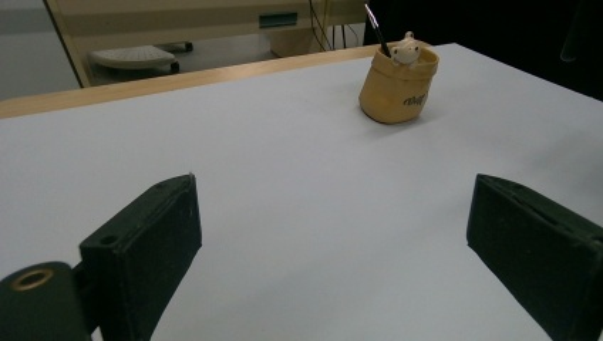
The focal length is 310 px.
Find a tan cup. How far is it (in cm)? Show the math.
Location: (398, 81)
Edge pixels: (368, 73), (428, 92)
Apparent size = √((428 − 368)² + (92 − 73)²) = 63 px
True size ≈ 7.6 cm
Distance = focal length × true size / apparent size = 310 × 7.6 / 63 = 37.4 cm
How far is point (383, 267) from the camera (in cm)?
22.9
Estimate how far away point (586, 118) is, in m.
0.443
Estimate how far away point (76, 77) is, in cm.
121.0
